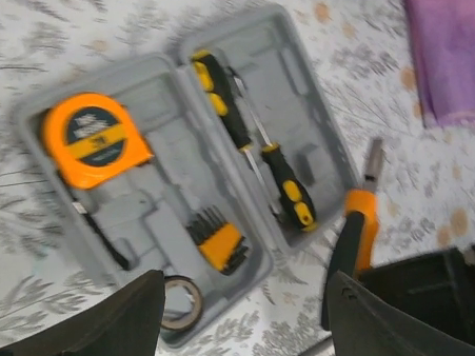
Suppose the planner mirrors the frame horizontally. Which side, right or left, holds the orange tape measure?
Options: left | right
right
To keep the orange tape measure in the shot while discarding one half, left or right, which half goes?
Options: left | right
right
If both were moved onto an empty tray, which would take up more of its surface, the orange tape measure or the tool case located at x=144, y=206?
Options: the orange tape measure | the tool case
the tool case
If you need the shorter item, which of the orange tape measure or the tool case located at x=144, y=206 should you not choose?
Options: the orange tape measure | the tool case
the tool case
